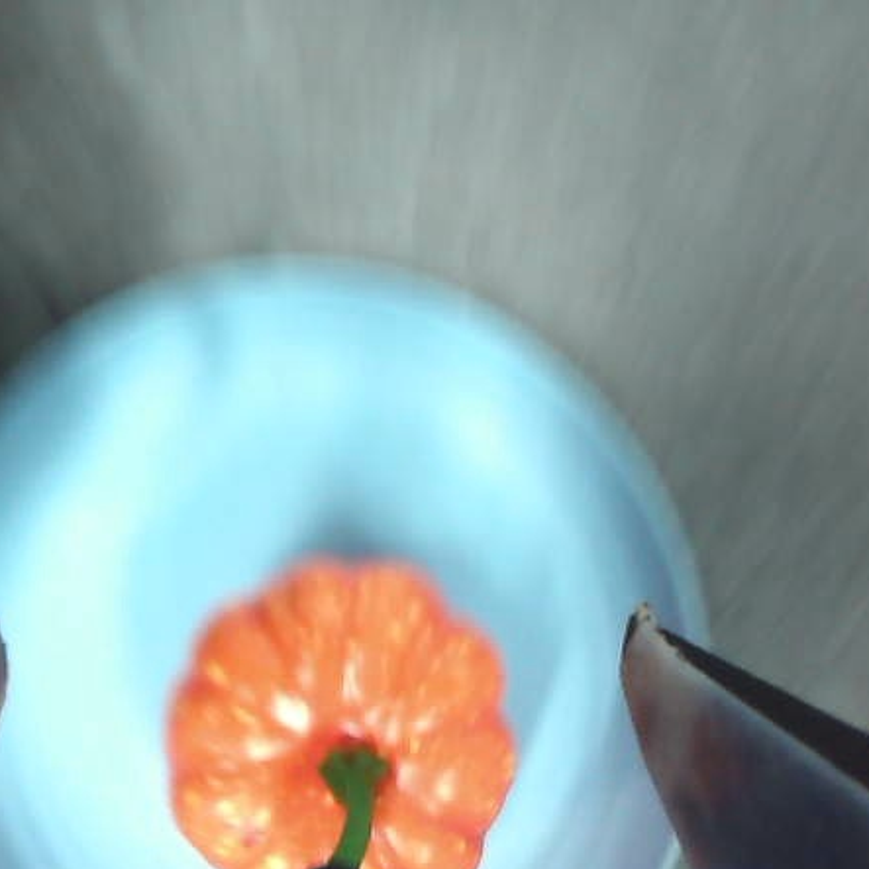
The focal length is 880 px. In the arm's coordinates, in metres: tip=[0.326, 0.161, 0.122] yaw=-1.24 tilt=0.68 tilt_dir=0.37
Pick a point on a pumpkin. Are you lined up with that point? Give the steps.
Pumpkin: at (342, 754)
Spot straight below the gripper: (323, 668)
Offset right in the image ≈ 0.005 m
Offset up in the image ≈ -0.016 m
Image right, in the arm's axes = (cos(yaw), sin(yaw)) = (cos(-1.24), sin(-1.24)) = (0.325, -0.946)
Image up, in the arm's axes = (-sin(yaw), cos(yaw)) = (0.946, 0.325)
Move = offset right · image right + offset up · image up = 0.005 · (0.325, -0.946) + (-0.016) · (0.946, 0.325) = (-0.014, -0.010) m
Target = tip + move = (0.326, 0.161) + (-0.014, -0.010) = (0.312, 0.151) m
Length of the move = √((-0.014)² + (-0.010)²) = 0.017 m
Lined up (within 0.02 m)? 0.017 < 0.02, so yes
